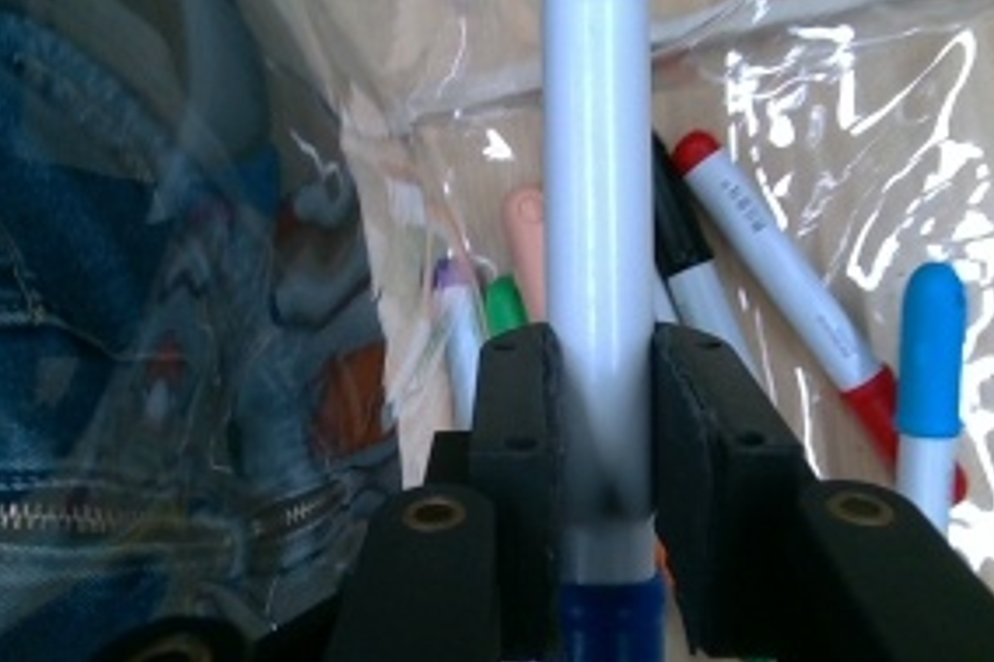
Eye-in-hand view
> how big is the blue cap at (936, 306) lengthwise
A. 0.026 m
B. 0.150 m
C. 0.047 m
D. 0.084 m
C.
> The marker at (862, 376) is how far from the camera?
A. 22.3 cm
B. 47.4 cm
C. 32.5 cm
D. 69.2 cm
A.
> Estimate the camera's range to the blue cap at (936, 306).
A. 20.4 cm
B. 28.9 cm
A.
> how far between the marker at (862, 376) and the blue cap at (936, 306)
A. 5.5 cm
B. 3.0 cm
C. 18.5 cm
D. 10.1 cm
B.
